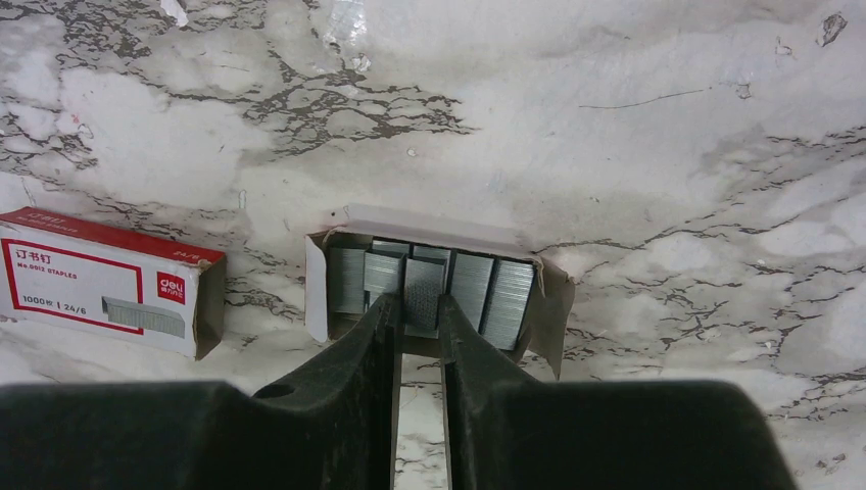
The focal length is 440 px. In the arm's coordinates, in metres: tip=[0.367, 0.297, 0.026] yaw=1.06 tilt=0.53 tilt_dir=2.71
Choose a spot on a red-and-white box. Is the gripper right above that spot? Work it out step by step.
Red-and-white box: at (125, 285)
Going straight down, the gripper lands at: (420, 301)
Error right in the image ≈ -0.095 m
Error up in the image ≈ 0.010 m
Image right, in the arm's axes = (cos(yaw), sin(yaw)) = (cos(1.06), sin(1.06)) = (0.489, 0.872)
Image up, in the arm's axes = (-sin(yaw), cos(yaw)) = (-0.872, 0.489)
Move = error right · image right + error up · image up = -0.095 · (0.489, 0.872) + 0.010 · (-0.872, 0.489) = (-0.055, -0.078) m
Target = tip + move = (0.367, 0.297) + (-0.055, -0.078) = (0.312, 0.219) m
Distance to move = √((-0.055)² + (-0.078)²) = 0.095 m
Lined up (within 0.02 m)? 0.095 ≥ 0.02, so no
